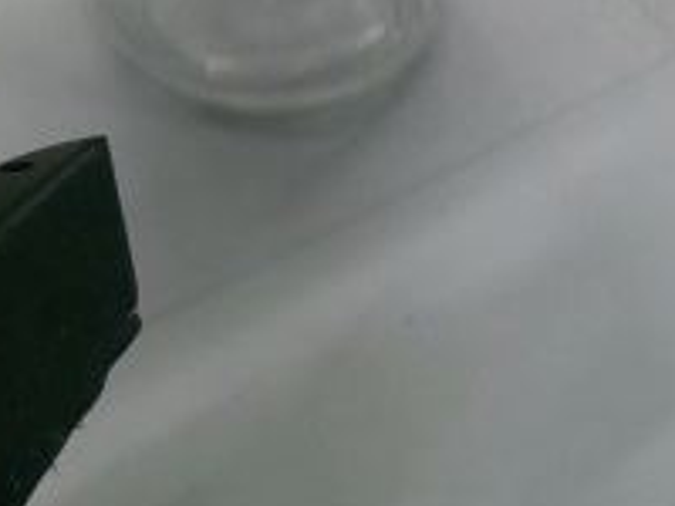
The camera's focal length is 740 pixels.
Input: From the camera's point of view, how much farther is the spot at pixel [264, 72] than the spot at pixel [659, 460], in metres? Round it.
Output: 0.04 m.
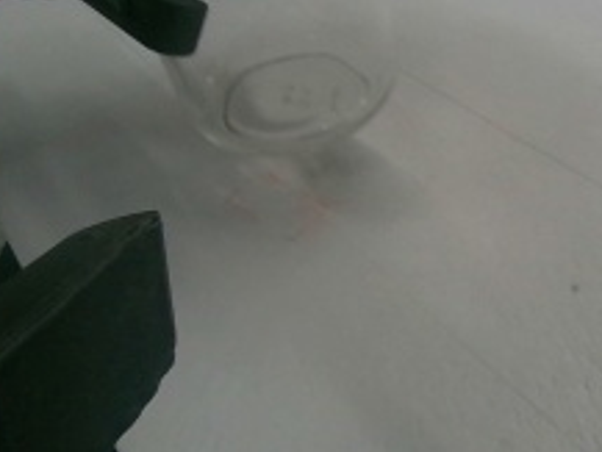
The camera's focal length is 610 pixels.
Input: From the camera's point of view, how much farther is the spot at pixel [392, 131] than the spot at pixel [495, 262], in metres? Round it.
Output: 0.06 m.
